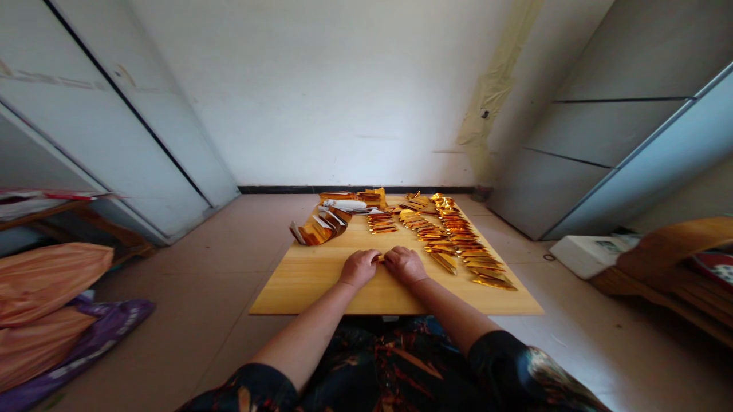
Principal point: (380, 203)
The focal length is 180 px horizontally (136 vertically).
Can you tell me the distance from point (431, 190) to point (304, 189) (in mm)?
1337

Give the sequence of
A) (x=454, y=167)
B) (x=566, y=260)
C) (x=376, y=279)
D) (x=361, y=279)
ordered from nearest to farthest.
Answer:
(x=361, y=279) < (x=376, y=279) < (x=566, y=260) < (x=454, y=167)

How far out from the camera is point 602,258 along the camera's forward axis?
988mm

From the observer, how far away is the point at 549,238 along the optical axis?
51.62 inches

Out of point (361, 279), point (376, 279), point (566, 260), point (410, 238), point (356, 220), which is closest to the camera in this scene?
point (361, 279)

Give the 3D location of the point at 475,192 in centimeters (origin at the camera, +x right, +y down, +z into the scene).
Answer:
(100.6, -15.2, 191.6)

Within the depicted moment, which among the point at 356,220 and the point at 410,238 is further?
the point at 356,220

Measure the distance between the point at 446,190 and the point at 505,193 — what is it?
54.7cm

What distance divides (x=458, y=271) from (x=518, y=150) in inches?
56.49

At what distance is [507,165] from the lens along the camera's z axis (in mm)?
1513

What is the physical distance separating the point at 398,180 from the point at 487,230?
975mm

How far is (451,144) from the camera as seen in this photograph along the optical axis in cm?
160.2

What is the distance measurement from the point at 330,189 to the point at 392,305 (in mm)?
1597

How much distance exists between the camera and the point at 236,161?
5.287 ft

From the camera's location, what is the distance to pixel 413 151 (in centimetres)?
167.5

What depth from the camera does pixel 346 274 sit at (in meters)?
0.38

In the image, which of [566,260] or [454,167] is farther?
[454,167]

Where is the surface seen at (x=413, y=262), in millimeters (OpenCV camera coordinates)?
(75, 178, 412)

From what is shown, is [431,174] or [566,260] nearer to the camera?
[566,260]

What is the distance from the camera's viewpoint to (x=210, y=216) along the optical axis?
1.53 meters

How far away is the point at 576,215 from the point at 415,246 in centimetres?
125.7

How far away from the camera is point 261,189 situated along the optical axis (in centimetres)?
181.1

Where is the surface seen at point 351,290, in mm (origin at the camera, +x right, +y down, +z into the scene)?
(-58, 234, 363)
